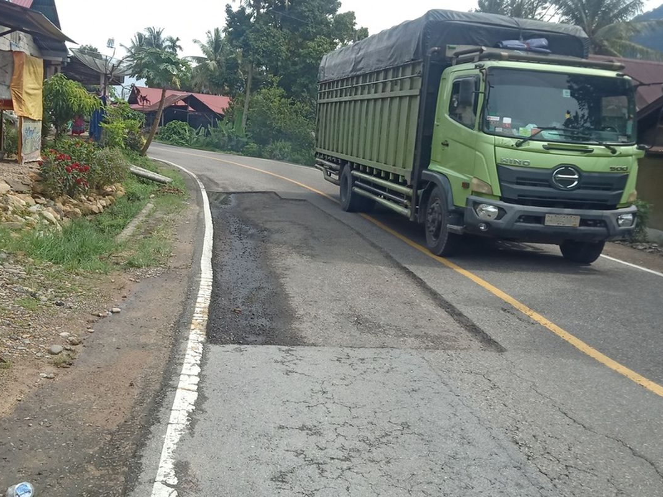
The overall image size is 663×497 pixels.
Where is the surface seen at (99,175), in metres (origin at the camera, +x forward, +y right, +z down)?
(13.69, -4.24, -1.33)

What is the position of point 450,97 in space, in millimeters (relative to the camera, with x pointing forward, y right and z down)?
(10457, 1655, -2091)

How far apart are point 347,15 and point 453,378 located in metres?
43.8

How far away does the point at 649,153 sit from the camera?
16.2m

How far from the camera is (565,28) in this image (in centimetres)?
1189

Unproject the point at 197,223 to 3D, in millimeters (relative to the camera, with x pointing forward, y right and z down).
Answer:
(12555, -2231, -410)

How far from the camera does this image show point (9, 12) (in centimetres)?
1411

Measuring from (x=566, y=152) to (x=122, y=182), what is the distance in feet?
30.6

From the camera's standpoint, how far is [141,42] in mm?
71999

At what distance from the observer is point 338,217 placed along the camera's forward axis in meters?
14.3

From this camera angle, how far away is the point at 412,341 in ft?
21.1

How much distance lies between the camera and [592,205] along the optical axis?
976 cm

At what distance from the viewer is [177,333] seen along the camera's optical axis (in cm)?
637

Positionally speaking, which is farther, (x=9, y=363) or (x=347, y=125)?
(x=347, y=125)

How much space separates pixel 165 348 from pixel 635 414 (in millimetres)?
3475

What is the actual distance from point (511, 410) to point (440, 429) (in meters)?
0.62

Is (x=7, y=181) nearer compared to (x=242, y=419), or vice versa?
(x=242, y=419)

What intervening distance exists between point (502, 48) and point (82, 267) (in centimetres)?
662

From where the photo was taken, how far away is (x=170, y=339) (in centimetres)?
619

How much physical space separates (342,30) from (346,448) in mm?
44894

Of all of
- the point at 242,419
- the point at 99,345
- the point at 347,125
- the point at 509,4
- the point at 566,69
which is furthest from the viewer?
the point at 509,4

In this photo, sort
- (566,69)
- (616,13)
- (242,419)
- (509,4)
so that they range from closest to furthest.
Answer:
(242,419)
(566,69)
(616,13)
(509,4)
